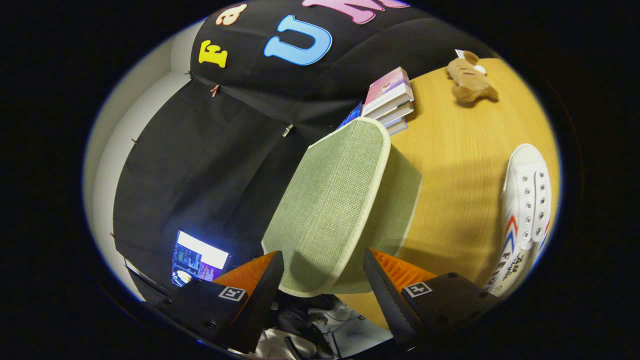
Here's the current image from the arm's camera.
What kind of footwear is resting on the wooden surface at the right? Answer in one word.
Shoe
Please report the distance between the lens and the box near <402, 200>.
Close to 23.7 centimetres.
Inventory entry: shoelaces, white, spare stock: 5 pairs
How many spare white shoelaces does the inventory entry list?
5 pairs
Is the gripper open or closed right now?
The gripper is open.
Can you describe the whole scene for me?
A fisheye view shows a two-jawed black and orange gripper by a green woven object with a pale edge, over a light wooden table. A white lace-up shoe, a small brown plush-looking item and a stack of books or boxes are also on the table. Behind them is a black backdrop with big colorful letters, and a lit screen glows at the lower left.
